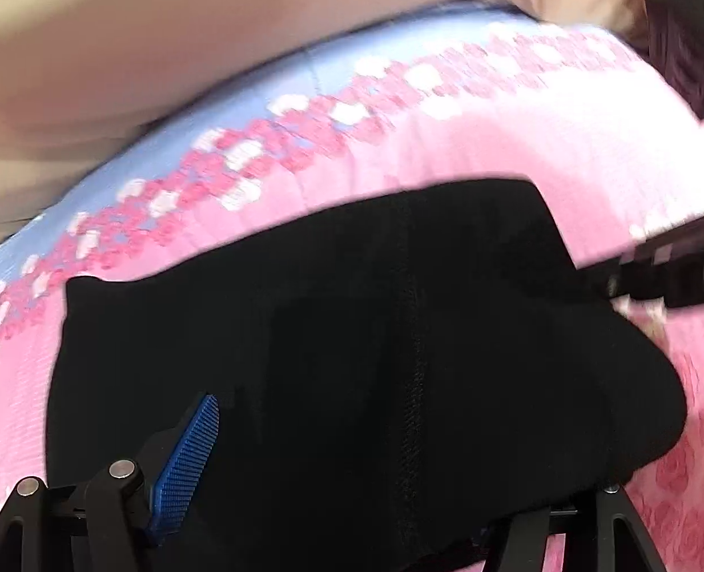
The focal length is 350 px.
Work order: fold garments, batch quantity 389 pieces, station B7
Please report the distance between the lens and the surface at (575, 107). Measure in metres. about 0.244 meters
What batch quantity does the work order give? 389 pieces
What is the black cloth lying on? The black cloth is lying on a pink fabric with a flowery pattern.
Could you estimate how far the surface at (238, 338) is from the camera? Measure in metres. about 0.165 meters
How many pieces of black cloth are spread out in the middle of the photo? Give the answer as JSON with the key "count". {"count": 1}
Pick the nearer of the spot at (146, 38) and the spot at (374, 369). the spot at (374, 369)
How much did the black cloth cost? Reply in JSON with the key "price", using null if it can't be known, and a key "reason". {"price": null, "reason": "The photo can't show what the cloth cost."}
Say the depth of the pink flowered bedspread at (546, 152). Measure in metres. about 0.222 meters
